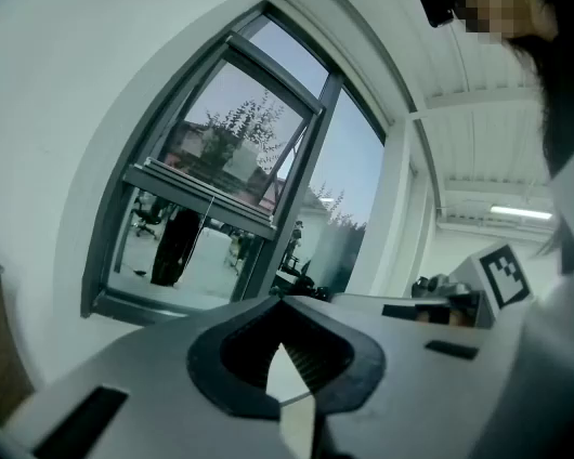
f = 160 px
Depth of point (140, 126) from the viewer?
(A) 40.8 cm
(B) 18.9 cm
(A) 40.8 cm
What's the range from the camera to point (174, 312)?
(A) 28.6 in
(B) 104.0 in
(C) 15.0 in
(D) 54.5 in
(A) 28.6 in
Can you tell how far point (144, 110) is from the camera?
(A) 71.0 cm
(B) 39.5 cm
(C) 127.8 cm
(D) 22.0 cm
(B) 39.5 cm
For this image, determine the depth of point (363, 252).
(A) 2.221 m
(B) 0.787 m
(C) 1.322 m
(C) 1.322 m
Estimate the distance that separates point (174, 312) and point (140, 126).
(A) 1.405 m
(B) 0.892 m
(B) 0.892 m
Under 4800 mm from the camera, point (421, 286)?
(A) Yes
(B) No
(A) Yes
